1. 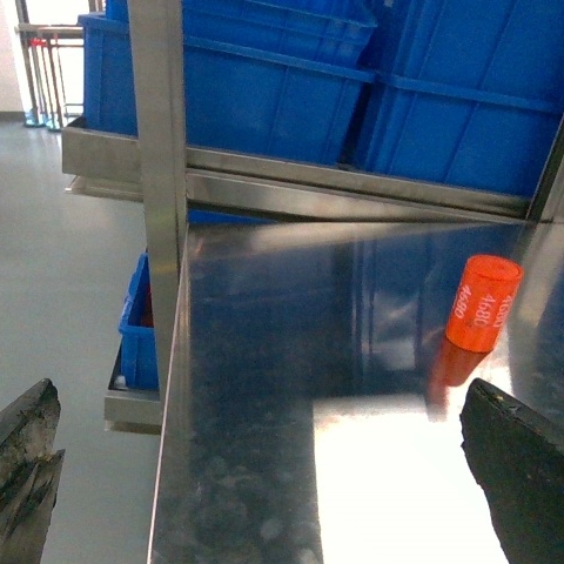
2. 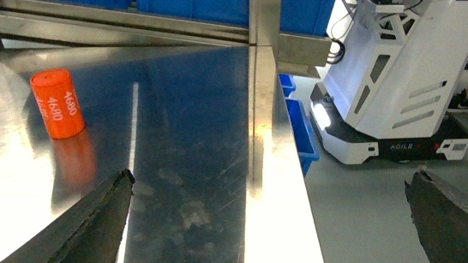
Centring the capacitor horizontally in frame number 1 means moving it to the left.
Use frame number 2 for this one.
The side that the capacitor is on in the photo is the left.
